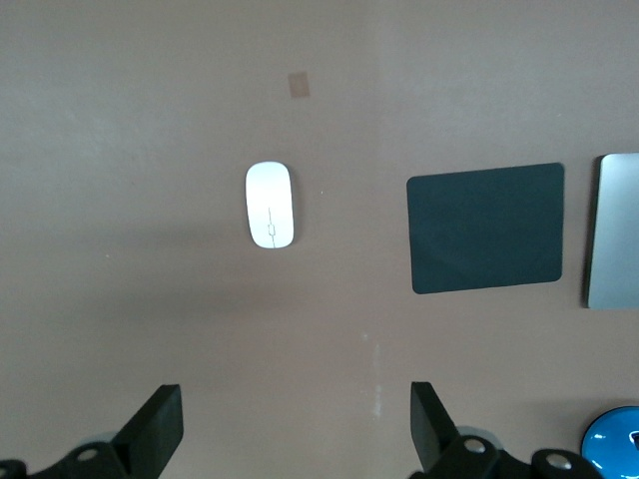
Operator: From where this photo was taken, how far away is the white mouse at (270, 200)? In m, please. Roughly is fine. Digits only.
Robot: 0.51
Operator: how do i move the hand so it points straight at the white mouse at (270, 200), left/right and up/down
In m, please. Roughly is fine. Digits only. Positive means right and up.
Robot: [-0.06, 0.09]
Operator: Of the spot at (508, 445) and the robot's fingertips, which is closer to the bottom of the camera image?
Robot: the spot at (508, 445)
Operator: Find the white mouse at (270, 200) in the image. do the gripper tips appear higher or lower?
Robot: lower
